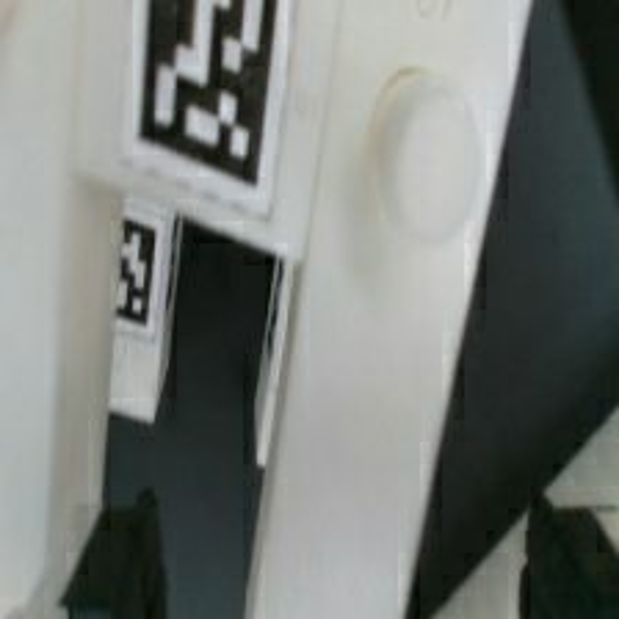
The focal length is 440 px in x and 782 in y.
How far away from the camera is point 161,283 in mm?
147

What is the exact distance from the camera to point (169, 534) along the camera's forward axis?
0.197m

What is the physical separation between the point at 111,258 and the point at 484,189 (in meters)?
0.078

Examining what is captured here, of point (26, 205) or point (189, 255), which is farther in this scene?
point (189, 255)

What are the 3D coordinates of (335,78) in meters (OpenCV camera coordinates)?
(0.004, -0.021, 0.072)

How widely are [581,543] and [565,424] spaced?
143mm

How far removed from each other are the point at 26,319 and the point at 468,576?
194 mm

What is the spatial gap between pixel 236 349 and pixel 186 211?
112mm

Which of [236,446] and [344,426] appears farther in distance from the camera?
[236,446]

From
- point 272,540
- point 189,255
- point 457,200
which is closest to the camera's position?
point 457,200

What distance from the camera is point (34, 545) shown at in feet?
0.270

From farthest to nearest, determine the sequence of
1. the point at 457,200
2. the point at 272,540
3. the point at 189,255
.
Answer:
the point at 189,255
the point at 272,540
the point at 457,200

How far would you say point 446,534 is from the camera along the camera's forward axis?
0.668ft

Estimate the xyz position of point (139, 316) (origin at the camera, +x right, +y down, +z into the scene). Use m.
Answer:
(-0.059, 0.002, 0.148)

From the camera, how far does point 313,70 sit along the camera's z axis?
7.2 centimetres

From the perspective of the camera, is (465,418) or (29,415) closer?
(29,415)

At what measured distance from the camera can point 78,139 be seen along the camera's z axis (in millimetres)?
72

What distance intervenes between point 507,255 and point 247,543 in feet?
0.441

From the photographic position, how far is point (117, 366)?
0.151 m

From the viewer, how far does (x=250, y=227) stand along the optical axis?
0.076 m

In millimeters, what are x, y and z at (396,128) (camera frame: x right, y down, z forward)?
(12, -14, 62)

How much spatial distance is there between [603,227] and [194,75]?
181mm

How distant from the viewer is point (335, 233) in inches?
3.00
